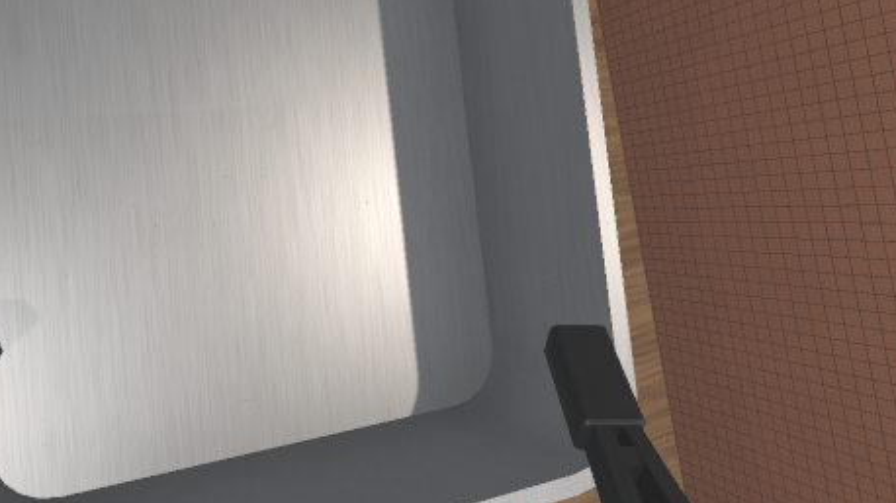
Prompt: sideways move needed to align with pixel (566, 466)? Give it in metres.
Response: 0.080m right

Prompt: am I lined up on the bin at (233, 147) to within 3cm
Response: No

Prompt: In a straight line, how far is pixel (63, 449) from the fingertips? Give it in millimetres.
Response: 158mm

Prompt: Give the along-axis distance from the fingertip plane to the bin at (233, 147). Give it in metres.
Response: 0.136m

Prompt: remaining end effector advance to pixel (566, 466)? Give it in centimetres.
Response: 3.8cm

